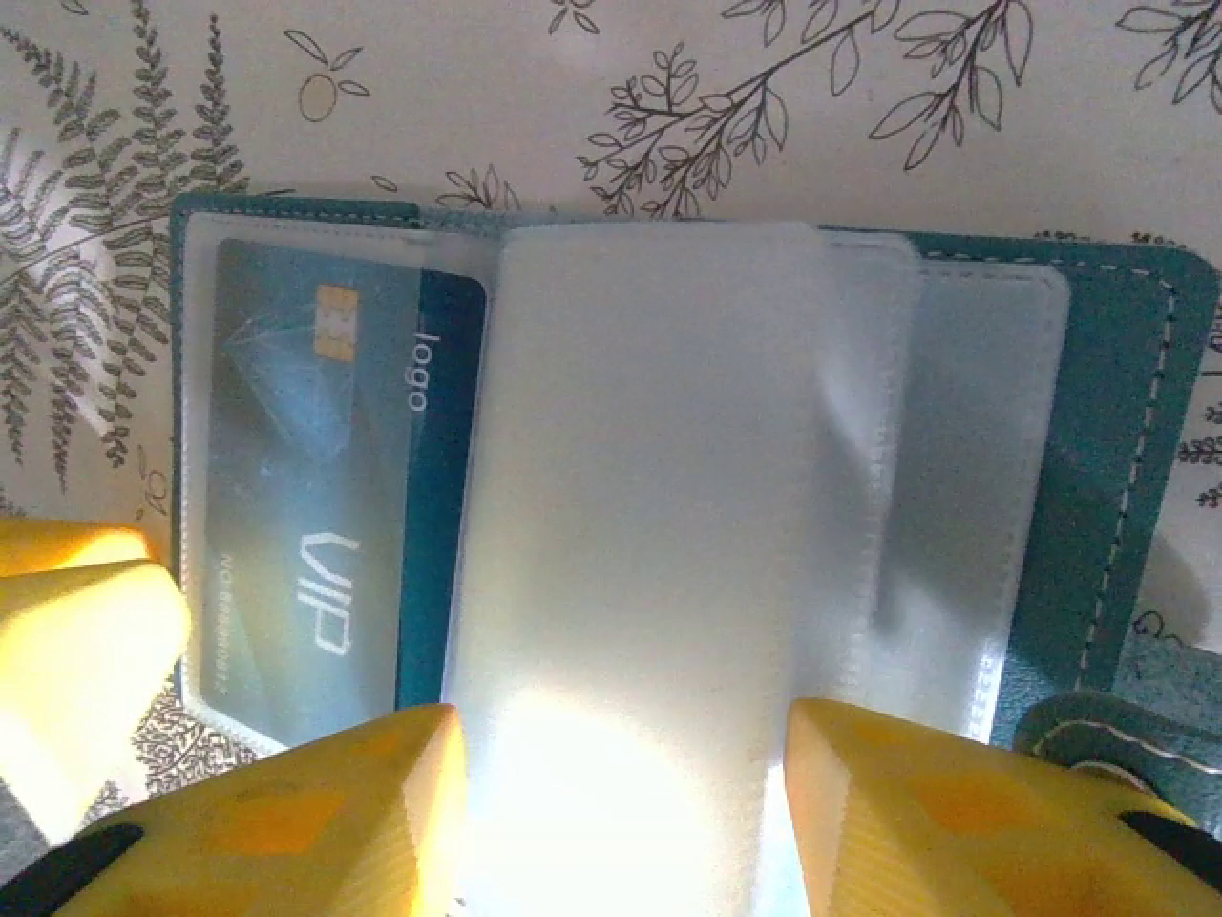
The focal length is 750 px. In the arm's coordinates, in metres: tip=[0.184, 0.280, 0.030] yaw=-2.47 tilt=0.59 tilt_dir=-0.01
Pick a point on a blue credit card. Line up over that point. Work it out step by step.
Blue credit card: at (346, 358)
Spot straight below the gripper: (653, 717)
Offset right in the picture ≈ -0.050 m
Offset up in the picture ≈ 0.050 m
Picture right, in the arm's axes = (cos(yaw), sin(yaw)) = (cos(-2.47), sin(-2.47)) = (-0.783, -0.622)
Picture up, in the arm's axes = (-sin(yaw), cos(yaw)) = (0.622, -0.783)
Move = offset right · picture right + offset up · picture up = -0.050 · (-0.783, -0.622) + 0.050 · (0.622, -0.783) = (0.070, -0.008) m
Target = tip + move = (0.184, 0.280) + (0.070, -0.008) = (0.254, 0.272) m
Length of the move = √(0.070² + (-0.008)²) = 0.070 m
Lined up to begin with (within 0.02 m)? 0.070 ≥ 0.02, so no
